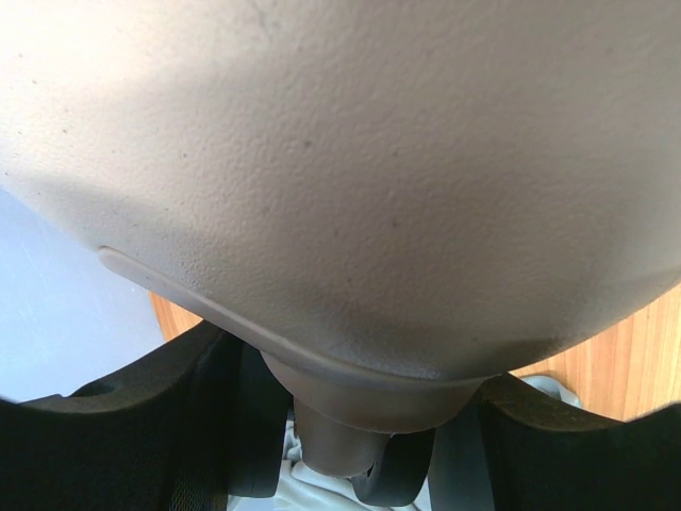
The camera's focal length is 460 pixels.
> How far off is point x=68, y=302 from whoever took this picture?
0.381m
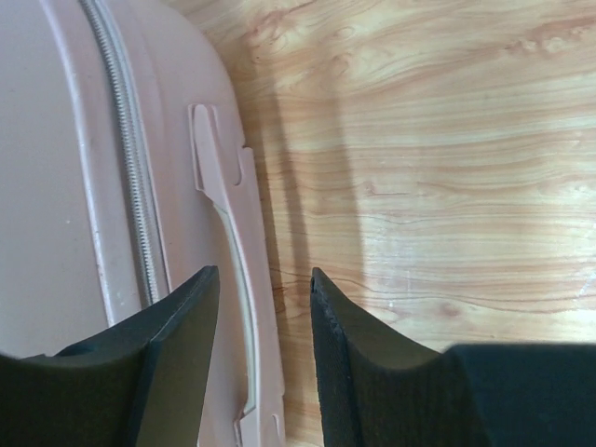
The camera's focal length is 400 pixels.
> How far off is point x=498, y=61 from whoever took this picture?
0.197m
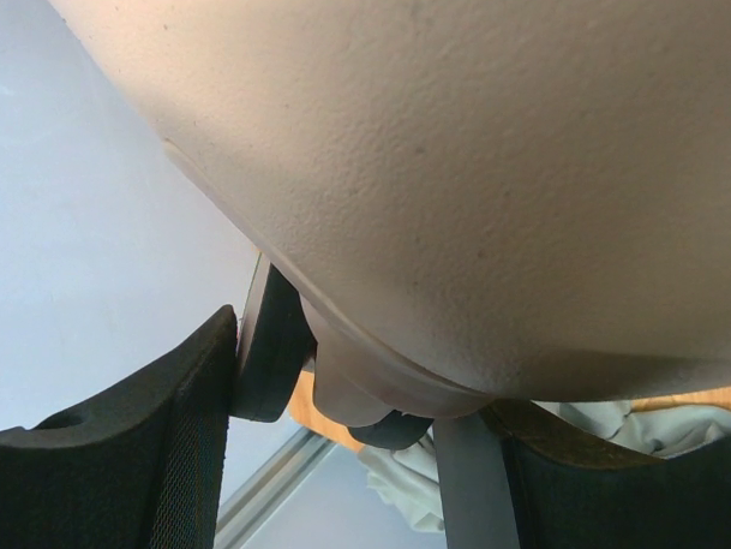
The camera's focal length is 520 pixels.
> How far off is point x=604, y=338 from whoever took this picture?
0.068m
